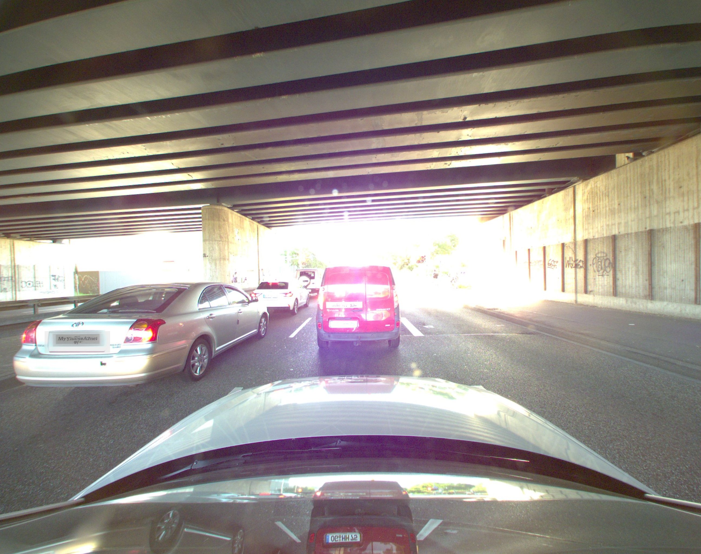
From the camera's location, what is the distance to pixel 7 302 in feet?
28.9

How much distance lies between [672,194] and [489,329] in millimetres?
6015

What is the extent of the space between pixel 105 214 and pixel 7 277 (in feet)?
40.4

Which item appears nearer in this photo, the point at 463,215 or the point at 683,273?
the point at 683,273

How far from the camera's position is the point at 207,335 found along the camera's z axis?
166 inches

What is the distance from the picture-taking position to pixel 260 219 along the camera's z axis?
1720 centimetres

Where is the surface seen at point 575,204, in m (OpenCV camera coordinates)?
(8.56, -2.72, 10.18)

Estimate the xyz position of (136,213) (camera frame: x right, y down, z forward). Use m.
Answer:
(-12.70, -3.55, 15.21)

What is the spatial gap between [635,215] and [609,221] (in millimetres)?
847

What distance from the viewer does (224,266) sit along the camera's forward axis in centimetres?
1261

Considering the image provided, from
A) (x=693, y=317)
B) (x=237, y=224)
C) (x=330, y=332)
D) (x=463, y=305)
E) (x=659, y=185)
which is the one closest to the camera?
(x=330, y=332)

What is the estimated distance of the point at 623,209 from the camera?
8334 mm

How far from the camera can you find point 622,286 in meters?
8.46

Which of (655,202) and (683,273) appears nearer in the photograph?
(683,273)

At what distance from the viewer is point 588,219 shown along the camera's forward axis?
9600 mm

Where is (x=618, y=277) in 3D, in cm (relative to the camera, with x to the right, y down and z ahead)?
(858, 5, 856)

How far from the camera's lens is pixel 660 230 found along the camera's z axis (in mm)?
7348

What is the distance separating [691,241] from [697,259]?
461 millimetres

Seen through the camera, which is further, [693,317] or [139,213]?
[139,213]

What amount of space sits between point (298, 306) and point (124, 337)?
7897mm

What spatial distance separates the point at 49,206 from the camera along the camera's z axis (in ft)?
48.5

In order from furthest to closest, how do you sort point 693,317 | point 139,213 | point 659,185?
point 139,213 > point 659,185 > point 693,317

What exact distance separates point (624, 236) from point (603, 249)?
83 cm
